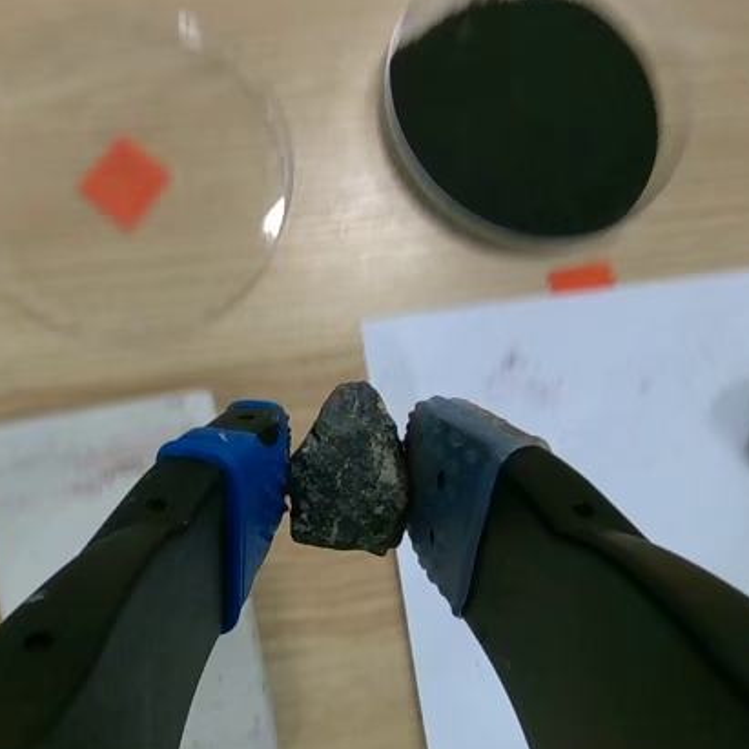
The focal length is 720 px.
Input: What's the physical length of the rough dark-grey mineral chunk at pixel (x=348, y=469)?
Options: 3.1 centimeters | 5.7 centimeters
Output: 3.1 centimeters
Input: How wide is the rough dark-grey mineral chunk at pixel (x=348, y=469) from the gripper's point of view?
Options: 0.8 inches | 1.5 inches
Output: 0.8 inches
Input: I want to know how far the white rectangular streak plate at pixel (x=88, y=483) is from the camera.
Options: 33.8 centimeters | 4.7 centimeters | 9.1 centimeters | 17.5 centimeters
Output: 17.5 centimeters
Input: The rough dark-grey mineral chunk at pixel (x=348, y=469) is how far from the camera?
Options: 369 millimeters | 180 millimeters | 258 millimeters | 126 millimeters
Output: 126 millimeters
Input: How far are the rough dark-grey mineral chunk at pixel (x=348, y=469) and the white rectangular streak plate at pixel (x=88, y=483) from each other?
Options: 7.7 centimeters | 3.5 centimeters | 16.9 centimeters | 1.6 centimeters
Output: 7.7 centimeters
